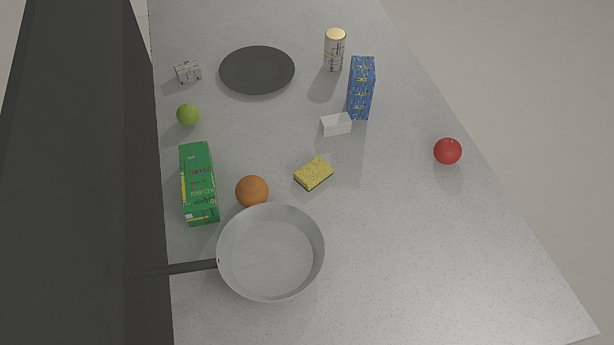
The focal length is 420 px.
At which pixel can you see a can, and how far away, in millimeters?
(334, 49), 1261 millimeters

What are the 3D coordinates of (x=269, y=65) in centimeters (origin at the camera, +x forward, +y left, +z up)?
(134.1, 12.0, 34.6)

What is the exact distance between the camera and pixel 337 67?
4.324 feet

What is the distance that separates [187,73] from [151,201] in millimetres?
503

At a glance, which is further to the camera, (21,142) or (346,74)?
(346,74)

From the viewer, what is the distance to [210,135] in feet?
3.812

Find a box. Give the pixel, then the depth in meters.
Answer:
(198,184), 0.978 meters

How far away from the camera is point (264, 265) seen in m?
0.928

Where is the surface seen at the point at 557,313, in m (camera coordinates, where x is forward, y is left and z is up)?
(0.881, -0.531, -0.300)

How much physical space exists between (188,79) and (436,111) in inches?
29.89

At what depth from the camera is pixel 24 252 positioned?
57.4cm

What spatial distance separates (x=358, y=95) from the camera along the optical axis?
3.717 ft

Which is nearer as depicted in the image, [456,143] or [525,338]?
[525,338]

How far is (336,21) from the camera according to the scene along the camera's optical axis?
150.0 cm

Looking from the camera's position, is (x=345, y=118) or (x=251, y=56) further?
(x=251, y=56)

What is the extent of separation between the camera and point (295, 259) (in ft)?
3.082

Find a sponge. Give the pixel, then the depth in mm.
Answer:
[313,173], 1057 mm

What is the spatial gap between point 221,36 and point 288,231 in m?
0.798

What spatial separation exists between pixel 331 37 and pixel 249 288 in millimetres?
762

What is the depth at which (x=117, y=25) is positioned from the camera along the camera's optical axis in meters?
1.522
